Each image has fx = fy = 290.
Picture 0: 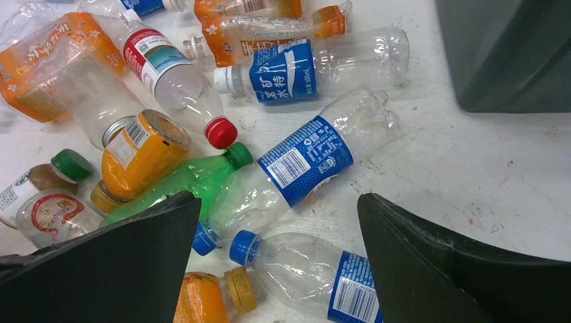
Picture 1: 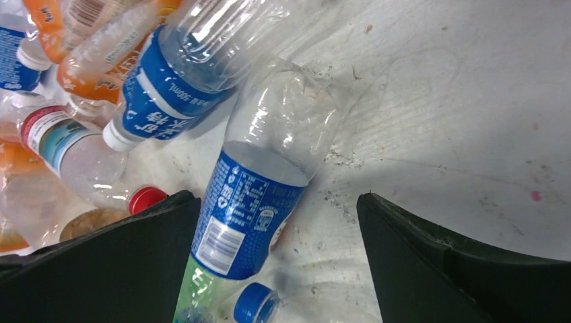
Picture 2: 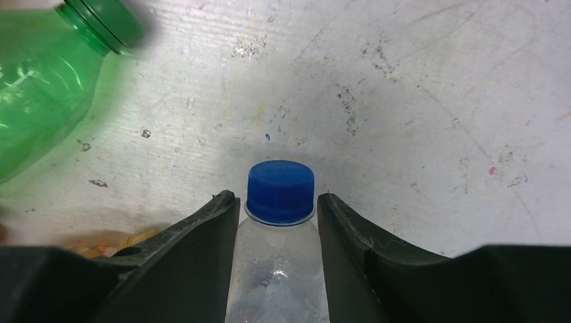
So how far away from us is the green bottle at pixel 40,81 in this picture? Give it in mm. 121
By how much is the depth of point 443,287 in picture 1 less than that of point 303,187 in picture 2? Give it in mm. 60
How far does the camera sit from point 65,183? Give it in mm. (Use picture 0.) 331
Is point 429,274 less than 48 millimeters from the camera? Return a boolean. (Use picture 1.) False
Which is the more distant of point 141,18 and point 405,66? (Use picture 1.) point 141,18
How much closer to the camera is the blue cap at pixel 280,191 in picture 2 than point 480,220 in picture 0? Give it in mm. 143
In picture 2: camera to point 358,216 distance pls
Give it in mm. 106
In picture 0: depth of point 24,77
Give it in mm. 362
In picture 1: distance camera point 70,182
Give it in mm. 268
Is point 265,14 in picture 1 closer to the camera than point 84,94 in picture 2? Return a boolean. False
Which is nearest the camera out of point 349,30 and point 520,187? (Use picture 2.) point 349,30
